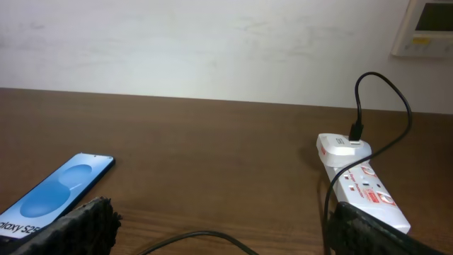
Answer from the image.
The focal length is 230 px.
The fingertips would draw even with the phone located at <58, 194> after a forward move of 172 millimetres.
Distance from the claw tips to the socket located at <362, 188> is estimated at 290 millimetres.
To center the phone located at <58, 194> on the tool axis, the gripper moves 229 millimetres to the left and 143 millimetres down.
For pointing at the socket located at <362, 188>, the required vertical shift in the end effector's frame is down.
